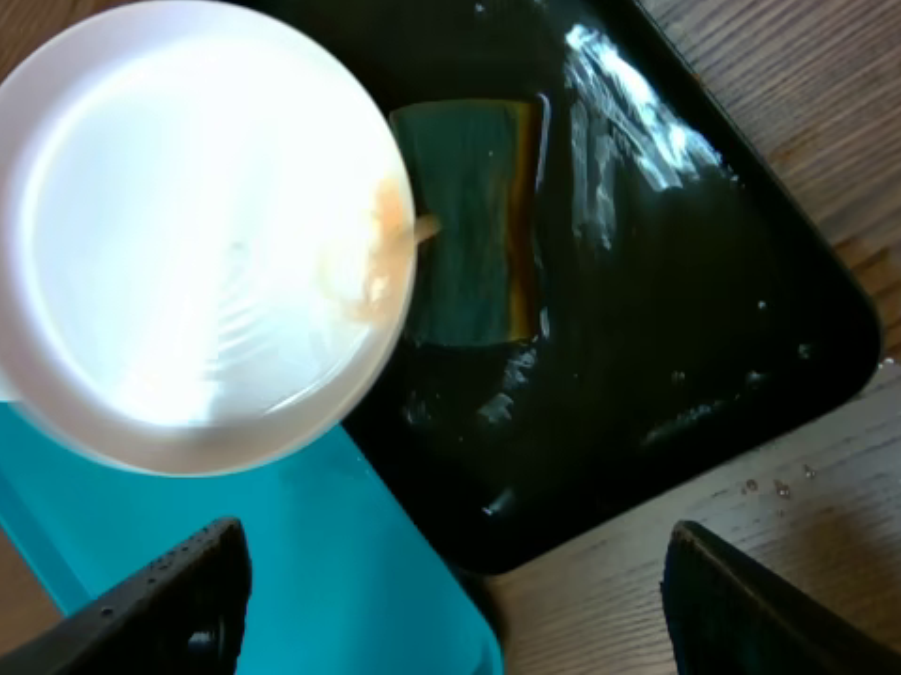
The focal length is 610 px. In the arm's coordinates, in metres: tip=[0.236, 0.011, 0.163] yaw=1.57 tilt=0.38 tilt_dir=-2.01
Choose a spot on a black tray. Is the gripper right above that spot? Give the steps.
Black tray: at (666, 318)
Spot straight below the gripper: (597, 316)
Offset right in the picture: about 0.027 m
Offset up in the picture: about 0.002 m
Picture right, in the arm's axes = (cos(yaw), sin(yaw)) = (cos(1.57), sin(1.57)) = (0.001, 1.000)
Picture up, in the arm's axes = (-sin(yaw), cos(yaw)) = (-1.000, 0.001)
Move = offset right * picture right + offset up * picture up = 0.027 * (0.001, 1.000) + 0.002 * (-1.000, 0.001) = (-0.002, 0.027) m
New position = tip + move = (0.236, 0.011) + (-0.002, 0.027) = (0.234, 0.038) m
Length of the move = sqrt((-0.002)^2 + 0.027^2) = 0.027 m
Lined up (within 0.02 m)? 0.027 >= 0.02, so no
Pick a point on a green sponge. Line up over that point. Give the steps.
Green sponge: at (469, 224)
Spot straight below the gripper: (597, 316)
Offset right in the picture: about -0.048 m
Offset up in the picture: about 0.037 m
Picture right, in the arm's axes = (cos(yaw), sin(yaw)) = (cos(1.57), sin(1.57)) = (0.001, 1.000)
Picture up, in the arm's axes = (-sin(yaw), cos(yaw)) = (-1.000, 0.001)
Move = offset right * picture right + offset up * picture up = -0.048 * (0.001, 1.000) + 0.037 * (-1.000, 0.001) = (-0.037, -0.048) m
New position = tip + move = (0.236, 0.011) + (-0.037, -0.048) = (0.199, -0.037) m
Length of the move = sqrt((-0.037)^2 + (-0.048)^2) = 0.061 m
Lined up to begin with (within 0.02 m)? 0.061 >= 0.02, so no
